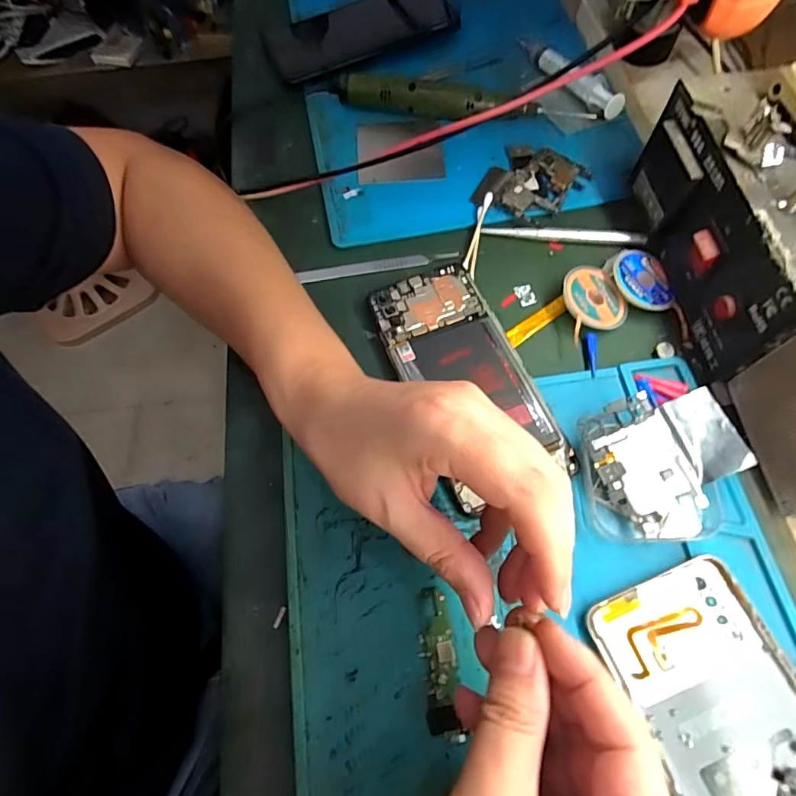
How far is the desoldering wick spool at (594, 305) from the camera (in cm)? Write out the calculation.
Opposite edges: (580, 265), (605, 331)
Physical size across the line of sight ≈ 4.5 cm
Size in pixels = √((605 - 580)² + (331 - 265)²) = 71 px
Focal length ≈ 480 px
Distance from the camera = focal length · physical size / size in pixels = 480 · 4.5 / 71 = 30.4 cm
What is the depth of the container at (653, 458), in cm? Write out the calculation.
Opposite edges: (643, 391), (643, 541)
Physical size across the line of sight ≈ 8.0 cm
Size in pixels = 541 - 391 = 150 px
Distance from the camera = focal length · physical size / size in pixels = 480 · 8.0 / 150 = 25.6 cm
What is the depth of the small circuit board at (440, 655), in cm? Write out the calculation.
Opposite edges: (429, 587), (448, 741)
Physical size across the line of sight ≈ 7.5 cm
Size in pixels = √((448 - 429)² + (741 - 587)²) = 155 px
Distance from the camera = focal length · physical size / size in pixels = 480 · 7.5 / 155 = 23.2 cm
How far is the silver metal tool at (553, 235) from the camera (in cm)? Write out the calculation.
Opposite edges: (481, 232), (647, 239)
Physical size across the line of sight ≈ 11.7 cm
Size in pixels = √((647 - 481)² + (239 - 232)²) = 166 px
Distance from the camera = focal length · physical size / size in pixels = 480 · 11.7 / 166 = 33.8 cm
